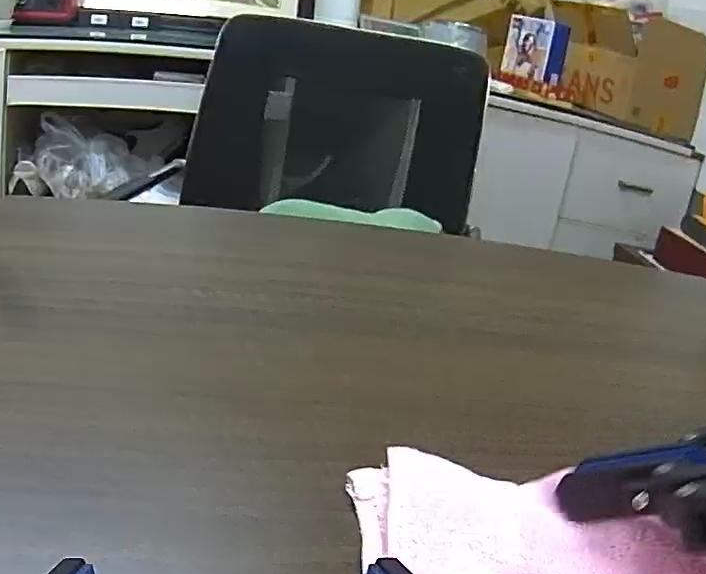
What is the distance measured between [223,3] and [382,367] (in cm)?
181.4

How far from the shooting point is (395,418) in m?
0.329

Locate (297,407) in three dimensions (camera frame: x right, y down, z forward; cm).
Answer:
(-2.4, 5.2, 32.1)

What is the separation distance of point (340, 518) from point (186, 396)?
3.68 inches

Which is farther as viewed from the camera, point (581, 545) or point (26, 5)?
point (26, 5)

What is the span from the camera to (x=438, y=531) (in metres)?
0.250

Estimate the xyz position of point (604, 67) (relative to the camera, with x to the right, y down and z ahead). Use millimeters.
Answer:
(696, -610, 1910)

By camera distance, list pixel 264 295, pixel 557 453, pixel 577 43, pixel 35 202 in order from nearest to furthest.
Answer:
pixel 557 453, pixel 264 295, pixel 35 202, pixel 577 43

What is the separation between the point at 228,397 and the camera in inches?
12.46

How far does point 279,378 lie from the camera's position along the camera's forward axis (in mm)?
342

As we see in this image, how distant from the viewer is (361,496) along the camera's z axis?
0.265m

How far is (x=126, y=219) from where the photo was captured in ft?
1.692

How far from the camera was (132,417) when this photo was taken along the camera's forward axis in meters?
0.285

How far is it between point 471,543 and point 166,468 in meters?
0.113

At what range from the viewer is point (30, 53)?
139.9 cm

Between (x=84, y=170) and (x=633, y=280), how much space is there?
1173 mm

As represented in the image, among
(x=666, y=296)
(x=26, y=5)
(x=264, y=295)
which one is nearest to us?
(x=264, y=295)

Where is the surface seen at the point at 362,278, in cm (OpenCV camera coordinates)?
(0.6, -0.6, 49.1)

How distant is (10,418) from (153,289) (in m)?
0.152

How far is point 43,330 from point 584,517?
0.842ft

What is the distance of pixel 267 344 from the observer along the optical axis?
14.59 inches

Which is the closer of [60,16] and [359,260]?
[359,260]

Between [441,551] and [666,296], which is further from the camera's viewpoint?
[666,296]
